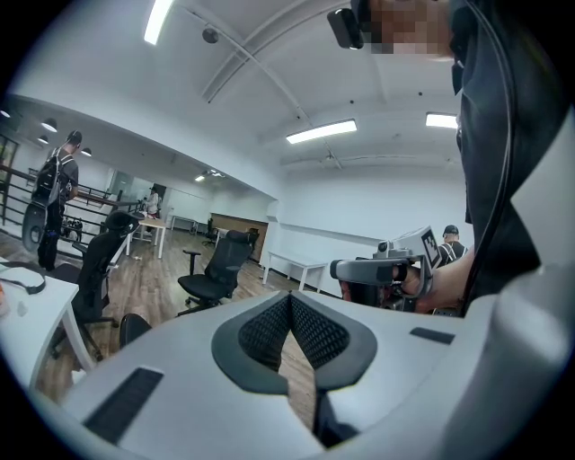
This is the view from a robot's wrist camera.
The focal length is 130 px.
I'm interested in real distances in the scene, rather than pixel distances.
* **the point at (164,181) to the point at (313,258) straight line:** 6.60 m
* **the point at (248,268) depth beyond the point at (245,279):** 0.87 m
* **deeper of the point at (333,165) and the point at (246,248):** the point at (333,165)
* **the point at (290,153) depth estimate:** 3.43 m
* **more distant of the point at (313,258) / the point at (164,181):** the point at (164,181)
